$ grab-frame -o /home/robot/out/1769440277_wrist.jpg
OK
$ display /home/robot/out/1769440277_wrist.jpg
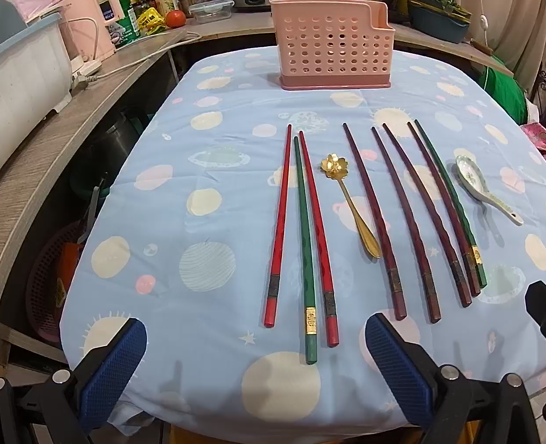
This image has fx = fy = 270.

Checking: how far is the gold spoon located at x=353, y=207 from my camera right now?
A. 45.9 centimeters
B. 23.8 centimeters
B.
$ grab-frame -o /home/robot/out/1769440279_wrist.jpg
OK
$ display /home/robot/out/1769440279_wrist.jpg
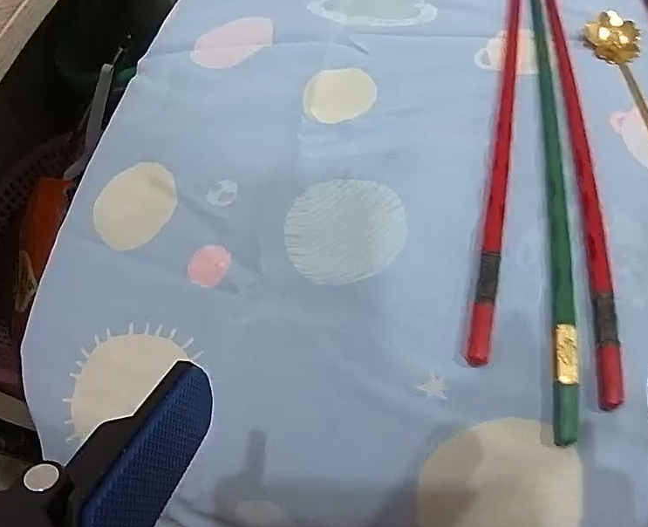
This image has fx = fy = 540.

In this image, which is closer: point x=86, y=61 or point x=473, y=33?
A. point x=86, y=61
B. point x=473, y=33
B.
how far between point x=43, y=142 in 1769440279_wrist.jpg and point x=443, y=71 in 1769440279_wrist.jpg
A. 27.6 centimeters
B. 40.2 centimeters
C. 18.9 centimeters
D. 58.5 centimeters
D.
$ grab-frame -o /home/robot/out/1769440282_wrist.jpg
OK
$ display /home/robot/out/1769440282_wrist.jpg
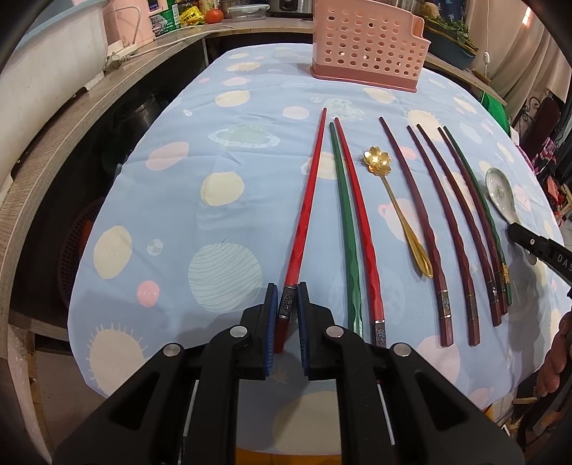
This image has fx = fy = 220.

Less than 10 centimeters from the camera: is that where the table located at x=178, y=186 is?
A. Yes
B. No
B.
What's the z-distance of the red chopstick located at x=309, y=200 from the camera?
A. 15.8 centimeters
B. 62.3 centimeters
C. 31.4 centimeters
A.
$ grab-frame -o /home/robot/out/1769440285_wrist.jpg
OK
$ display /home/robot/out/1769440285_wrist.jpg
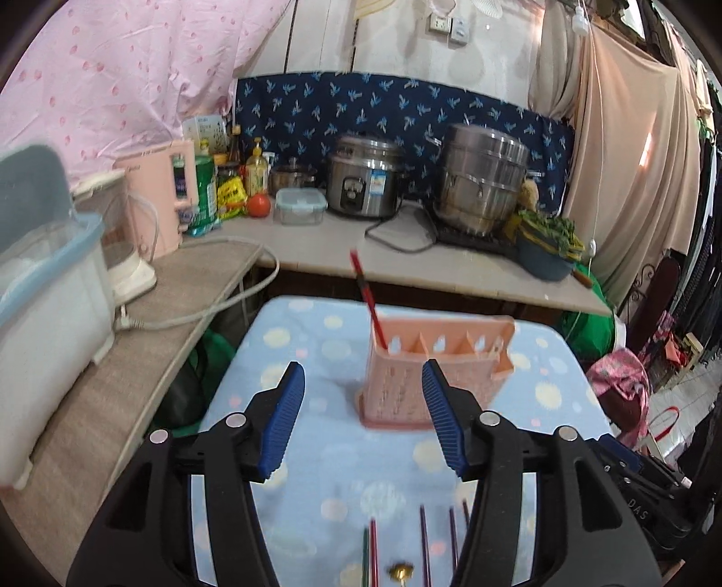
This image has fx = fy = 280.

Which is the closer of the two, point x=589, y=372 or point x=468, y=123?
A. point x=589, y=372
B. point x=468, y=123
A.
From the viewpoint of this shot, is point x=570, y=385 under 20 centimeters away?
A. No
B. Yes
A.
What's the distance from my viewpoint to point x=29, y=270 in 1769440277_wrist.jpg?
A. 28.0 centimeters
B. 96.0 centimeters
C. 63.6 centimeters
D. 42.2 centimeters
D.
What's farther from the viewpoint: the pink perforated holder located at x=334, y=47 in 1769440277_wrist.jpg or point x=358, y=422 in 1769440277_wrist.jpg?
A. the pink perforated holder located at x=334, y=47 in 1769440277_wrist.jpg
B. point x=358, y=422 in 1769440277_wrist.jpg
A.
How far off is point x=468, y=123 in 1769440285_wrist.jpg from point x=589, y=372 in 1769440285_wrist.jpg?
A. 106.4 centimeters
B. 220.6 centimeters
A.
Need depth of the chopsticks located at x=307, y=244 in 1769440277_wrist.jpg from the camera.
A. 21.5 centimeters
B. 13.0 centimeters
A.
